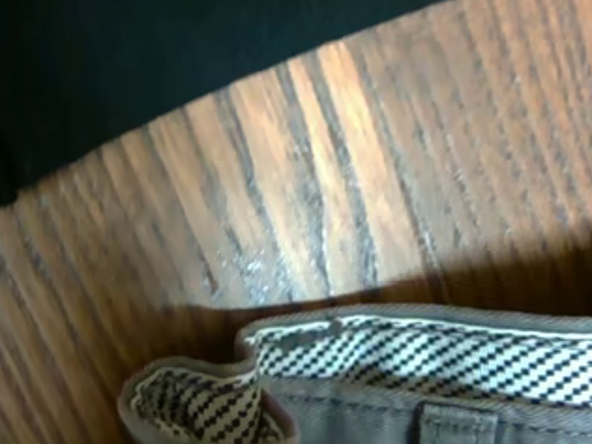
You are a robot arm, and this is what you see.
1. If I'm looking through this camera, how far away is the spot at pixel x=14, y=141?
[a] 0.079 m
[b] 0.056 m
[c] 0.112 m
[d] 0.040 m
a
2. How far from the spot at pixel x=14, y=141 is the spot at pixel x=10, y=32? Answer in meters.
0.014 m
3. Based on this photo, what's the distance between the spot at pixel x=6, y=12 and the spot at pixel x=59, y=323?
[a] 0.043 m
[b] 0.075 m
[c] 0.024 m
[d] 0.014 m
a
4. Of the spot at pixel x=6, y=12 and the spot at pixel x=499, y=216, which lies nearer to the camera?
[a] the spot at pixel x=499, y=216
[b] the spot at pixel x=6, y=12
b
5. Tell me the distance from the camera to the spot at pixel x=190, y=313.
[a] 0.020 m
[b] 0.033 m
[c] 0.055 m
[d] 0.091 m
d
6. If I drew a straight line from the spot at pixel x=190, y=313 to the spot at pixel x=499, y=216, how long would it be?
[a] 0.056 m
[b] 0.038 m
a
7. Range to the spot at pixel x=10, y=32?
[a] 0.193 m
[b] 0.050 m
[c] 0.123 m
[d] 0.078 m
d
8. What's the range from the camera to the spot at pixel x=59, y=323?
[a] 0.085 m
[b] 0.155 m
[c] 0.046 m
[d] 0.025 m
a
